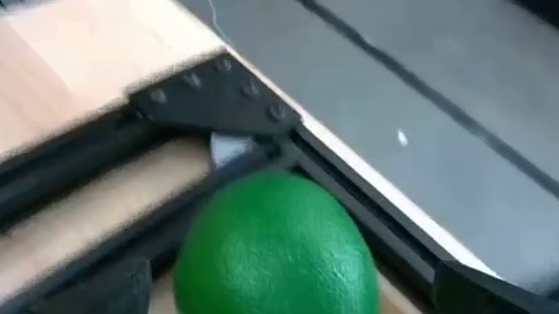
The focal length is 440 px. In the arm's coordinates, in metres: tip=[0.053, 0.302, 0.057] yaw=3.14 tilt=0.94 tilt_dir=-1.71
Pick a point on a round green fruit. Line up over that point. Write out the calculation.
Round green fruit: pixel (280, 301)
Spot straight below the gripper: (288, 302)
Gap right in the picture ≈ -0.003 m
Gap up in the picture ≈ 0.000 m
Picture right, in the arm's axes = (cos(yaw), sin(yaw)) = (cos(3.14), sin(3.14)) = (-1.000, 0.002)
Picture up, in the arm's axes = (-sin(yaw), cos(yaw)) = (-0.002, -1.000)
Move = gap right * picture right + gap up * picture up = -0.003 * (-1.000, 0.002) + 0.000 * (-0.002, -1.000) = (0.003, 0.000) m
New position = tip + move = (0.053, 0.302) + (0.003, 0.000) = (0.056, 0.302) m
Distance to move = sqrt(0.003^2 + 0.000^2) = 0.003 m
Already lined up (within 0.02 m)? 0.003 < 0.02, so yes
